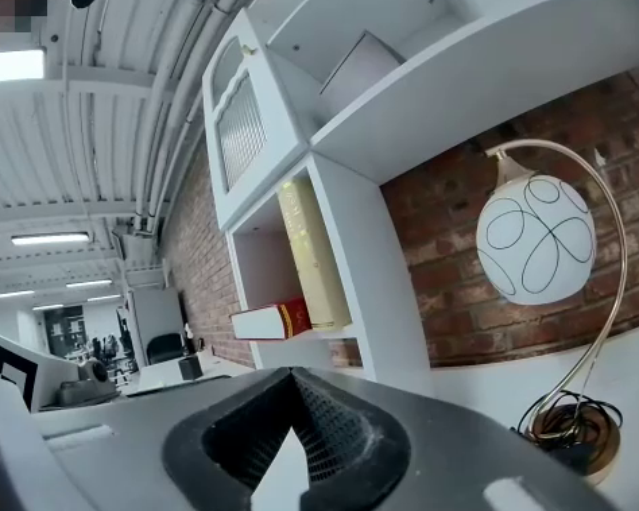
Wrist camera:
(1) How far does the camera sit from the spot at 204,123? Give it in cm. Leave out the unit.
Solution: 137.3
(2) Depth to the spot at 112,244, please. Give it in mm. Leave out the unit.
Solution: 2772
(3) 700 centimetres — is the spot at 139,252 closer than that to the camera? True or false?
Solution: true
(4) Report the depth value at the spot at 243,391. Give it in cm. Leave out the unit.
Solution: 7.3
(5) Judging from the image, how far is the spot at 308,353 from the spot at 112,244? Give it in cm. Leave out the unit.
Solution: 456.0
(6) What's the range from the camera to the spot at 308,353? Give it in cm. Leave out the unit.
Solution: 49.8
